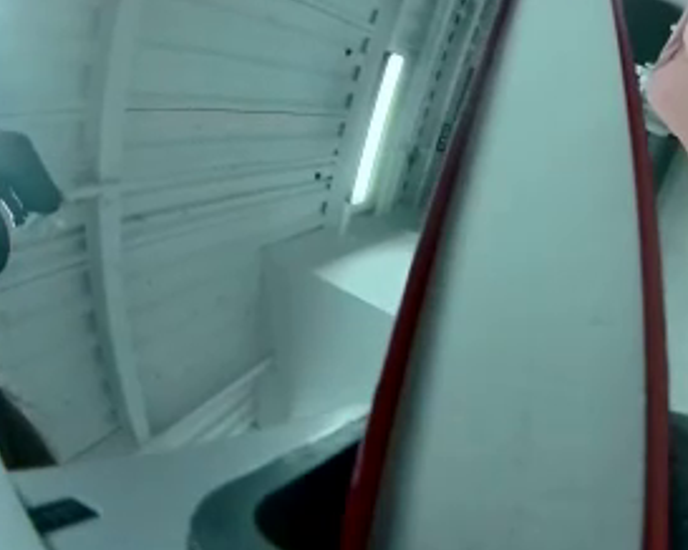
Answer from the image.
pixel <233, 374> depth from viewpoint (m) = 3.4
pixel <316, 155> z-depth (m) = 3.0
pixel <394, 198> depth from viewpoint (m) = 4.1
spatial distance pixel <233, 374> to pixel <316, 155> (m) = 1.9
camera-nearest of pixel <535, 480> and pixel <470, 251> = pixel <535, 480>
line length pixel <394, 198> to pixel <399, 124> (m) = 0.8
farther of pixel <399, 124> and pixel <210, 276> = pixel <399, 124>
